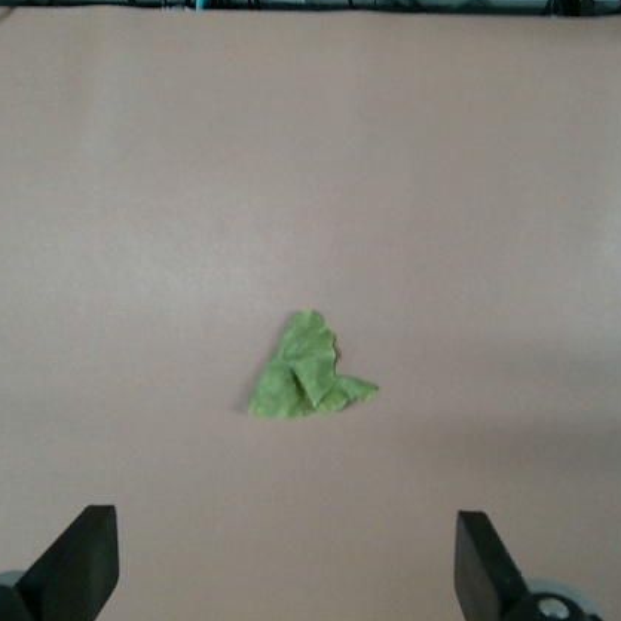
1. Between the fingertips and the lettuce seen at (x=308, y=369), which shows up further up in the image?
the lettuce seen at (x=308, y=369)
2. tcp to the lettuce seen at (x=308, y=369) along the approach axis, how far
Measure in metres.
0.388 metres
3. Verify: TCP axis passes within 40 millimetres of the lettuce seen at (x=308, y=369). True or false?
true
